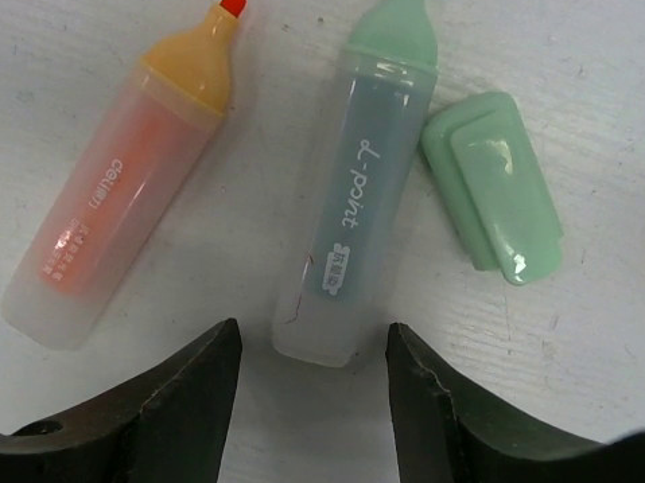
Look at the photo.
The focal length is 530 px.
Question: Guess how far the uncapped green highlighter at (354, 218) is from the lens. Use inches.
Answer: 5.1 in

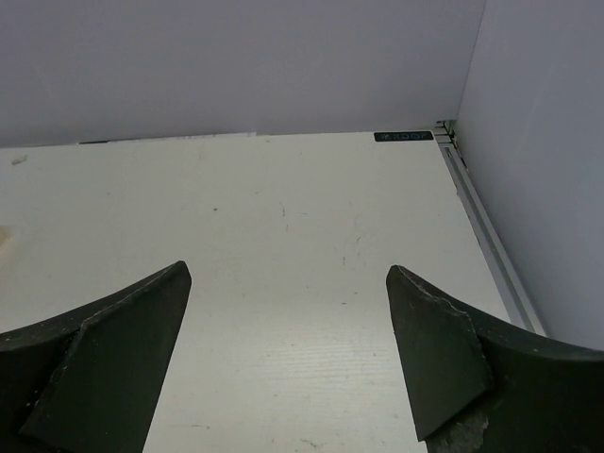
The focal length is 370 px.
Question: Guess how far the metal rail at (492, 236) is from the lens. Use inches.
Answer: 20.8 in

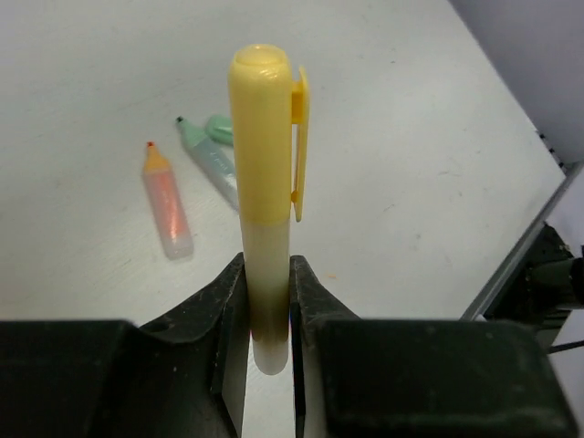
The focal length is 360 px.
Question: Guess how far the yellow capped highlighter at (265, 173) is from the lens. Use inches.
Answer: 3.4 in

